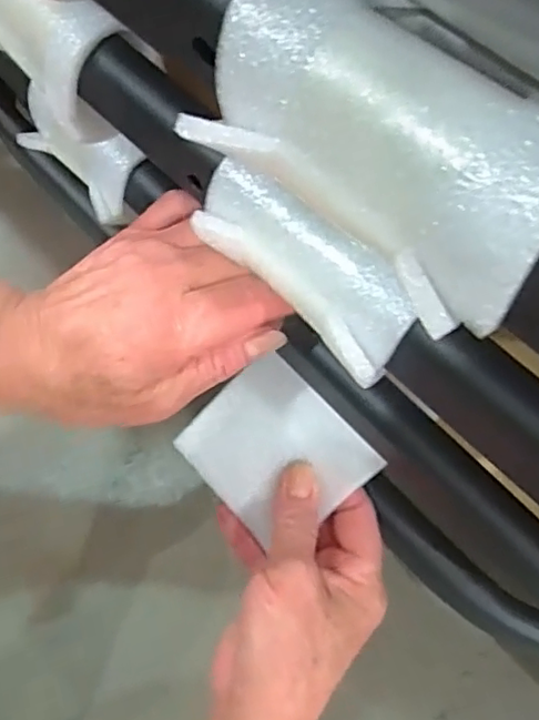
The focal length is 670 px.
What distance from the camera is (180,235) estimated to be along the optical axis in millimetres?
255

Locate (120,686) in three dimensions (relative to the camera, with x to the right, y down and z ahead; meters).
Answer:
(-0.100, 0.216, 0.464)

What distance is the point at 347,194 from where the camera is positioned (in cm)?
14.2

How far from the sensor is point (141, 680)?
0.466 meters

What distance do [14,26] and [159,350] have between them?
0.147 meters

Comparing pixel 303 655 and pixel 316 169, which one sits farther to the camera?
pixel 303 655

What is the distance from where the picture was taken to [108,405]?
24.9cm

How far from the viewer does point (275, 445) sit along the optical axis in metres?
0.340

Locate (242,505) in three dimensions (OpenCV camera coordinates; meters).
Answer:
(-0.014, 0.073, 0.349)

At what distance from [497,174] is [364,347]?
0.093 metres

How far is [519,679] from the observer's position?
0.469 meters

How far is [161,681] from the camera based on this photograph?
1.529ft

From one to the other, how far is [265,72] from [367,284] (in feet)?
0.266

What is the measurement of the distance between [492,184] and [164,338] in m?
0.142

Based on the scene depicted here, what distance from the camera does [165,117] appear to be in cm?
23.7

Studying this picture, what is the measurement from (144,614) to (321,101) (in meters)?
0.427

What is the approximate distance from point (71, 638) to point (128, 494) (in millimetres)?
100

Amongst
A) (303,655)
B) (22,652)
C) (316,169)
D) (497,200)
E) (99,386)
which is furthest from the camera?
(22,652)

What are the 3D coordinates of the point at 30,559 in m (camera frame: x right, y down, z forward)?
(-0.169, 0.140, 0.478)

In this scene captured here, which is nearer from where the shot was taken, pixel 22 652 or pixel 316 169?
pixel 316 169

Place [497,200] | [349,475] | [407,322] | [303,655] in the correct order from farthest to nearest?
[349,475] > [303,655] > [407,322] > [497,200]

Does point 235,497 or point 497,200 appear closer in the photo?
point 497,200

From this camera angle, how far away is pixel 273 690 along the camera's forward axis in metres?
0.282
